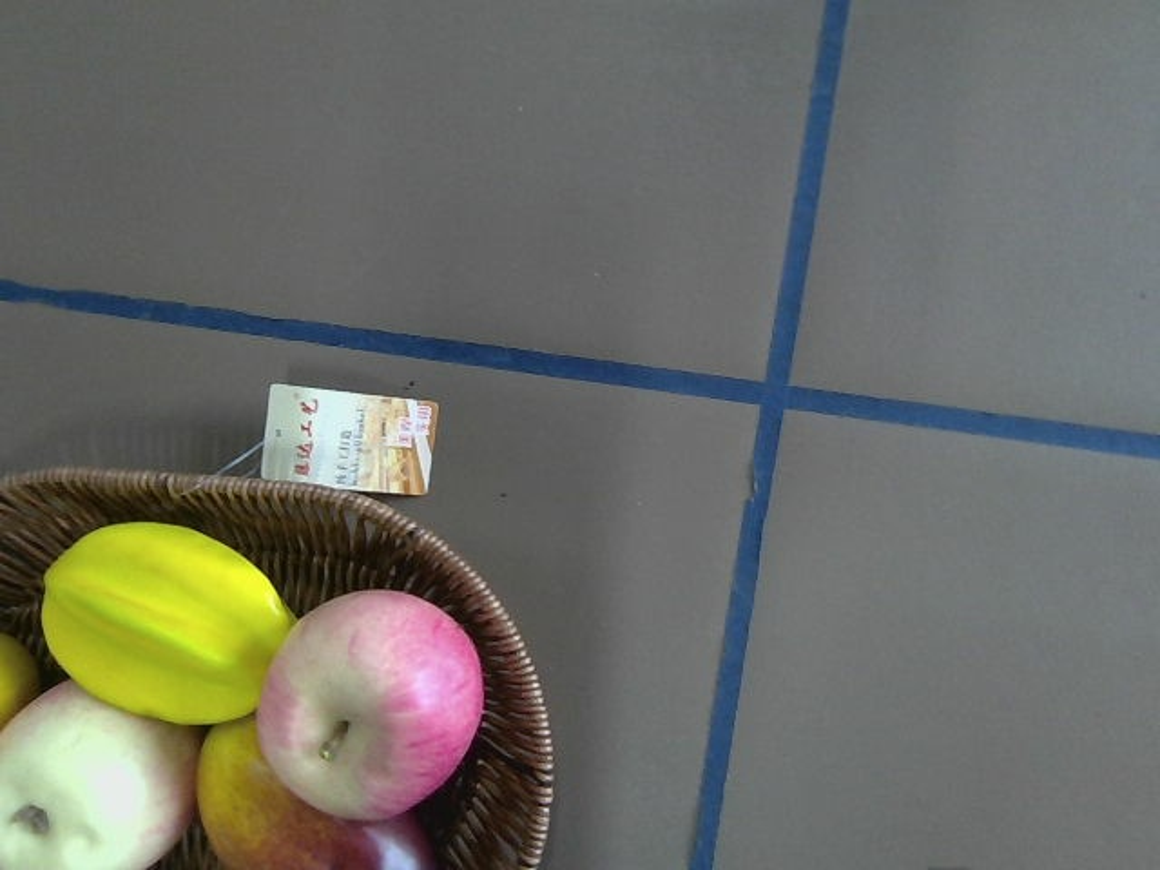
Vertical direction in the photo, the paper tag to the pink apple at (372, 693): down.
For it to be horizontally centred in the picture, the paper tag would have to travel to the right.
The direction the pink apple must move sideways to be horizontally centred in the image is right.
